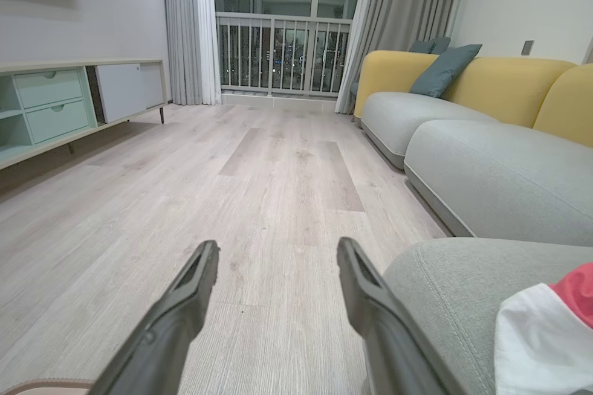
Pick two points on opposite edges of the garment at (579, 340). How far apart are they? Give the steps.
True size ≈ 9.4 cm
Edge pixels: (574, 270), (584, 389)
Size in the image = √((584 − 574)² + (389 − 270)²) = 119 px
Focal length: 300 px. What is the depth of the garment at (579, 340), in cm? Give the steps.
Distance = focal length × true size ÷ size in the image = 300 × 9.4 ÷ 119 = 23.7 cm
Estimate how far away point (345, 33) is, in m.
3.807
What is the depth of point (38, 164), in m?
1.676
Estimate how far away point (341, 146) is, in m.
2.337
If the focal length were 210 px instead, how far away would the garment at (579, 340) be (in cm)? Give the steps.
Distance = focal length × true size ÷ size in the image = 210 × 9.4 ÷ 119 = 16.6 cm
